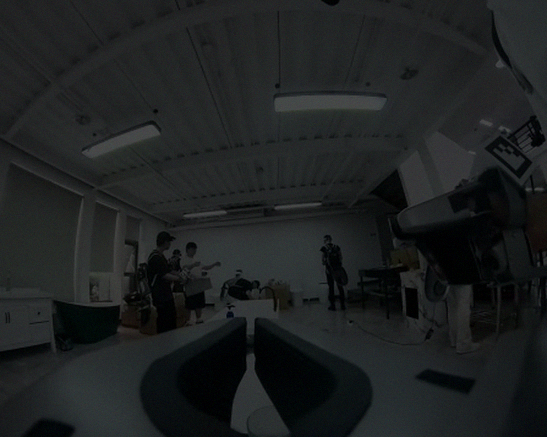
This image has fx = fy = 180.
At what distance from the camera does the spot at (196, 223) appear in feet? about 15.9 ft
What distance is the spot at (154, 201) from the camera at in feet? about 13.6 ft
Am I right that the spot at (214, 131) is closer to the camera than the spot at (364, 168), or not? yes
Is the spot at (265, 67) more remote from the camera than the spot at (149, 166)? no
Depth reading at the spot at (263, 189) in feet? about 14.5 ft
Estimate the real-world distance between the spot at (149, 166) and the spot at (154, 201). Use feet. about 6.3 ft
